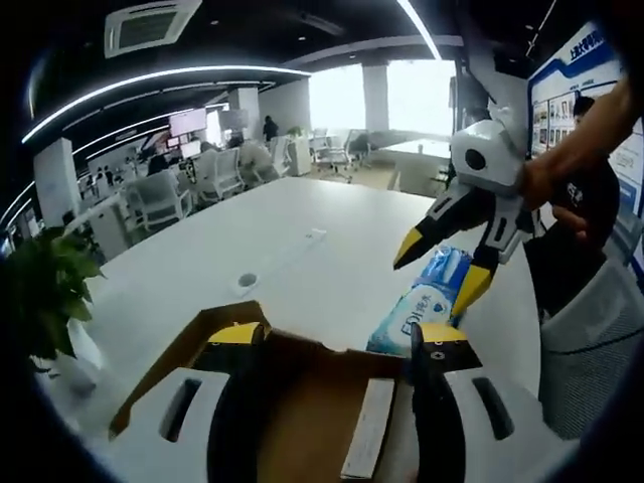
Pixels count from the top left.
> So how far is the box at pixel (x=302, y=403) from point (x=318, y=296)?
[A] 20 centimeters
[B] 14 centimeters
A
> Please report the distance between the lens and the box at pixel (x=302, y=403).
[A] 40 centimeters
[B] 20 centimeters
B
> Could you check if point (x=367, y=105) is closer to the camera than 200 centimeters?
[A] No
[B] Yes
A
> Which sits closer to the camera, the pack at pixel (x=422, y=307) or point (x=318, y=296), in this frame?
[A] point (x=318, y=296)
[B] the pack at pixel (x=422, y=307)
B
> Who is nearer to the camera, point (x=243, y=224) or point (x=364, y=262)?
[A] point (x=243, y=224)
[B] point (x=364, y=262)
B
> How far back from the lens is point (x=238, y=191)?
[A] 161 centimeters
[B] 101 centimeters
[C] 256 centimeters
C
